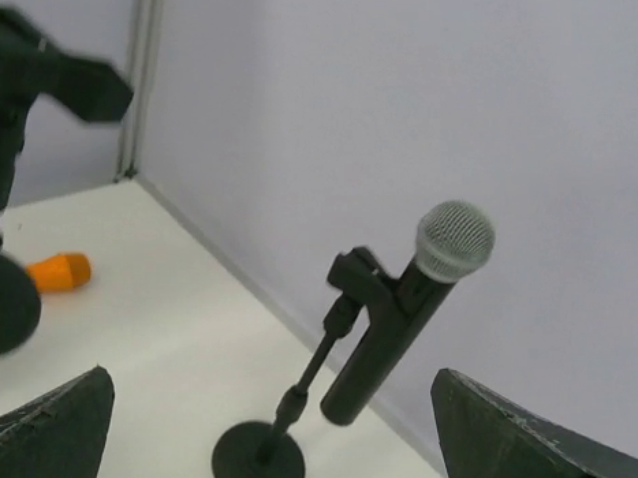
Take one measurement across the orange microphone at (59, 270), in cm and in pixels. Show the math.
Physical size ≈ 4.7 cm
Edge pixels: (53, 255), (67, 290)
Size in pixels = sqrt((67 - 53)^2 + (290 - 255)^2) = 38 px
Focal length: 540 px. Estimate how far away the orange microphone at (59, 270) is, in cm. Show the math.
Depth = focal length * physical size / size in pixels = 540 * 4.7 / 38 = 66.8 cm
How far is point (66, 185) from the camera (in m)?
0.919
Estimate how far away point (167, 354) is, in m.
0.691
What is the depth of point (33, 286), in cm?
43.3
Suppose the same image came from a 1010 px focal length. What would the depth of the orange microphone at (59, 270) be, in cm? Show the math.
Depth = focal length * physical size / size in pixels = 1010 * 4.7 / 38 = 124.9 cm
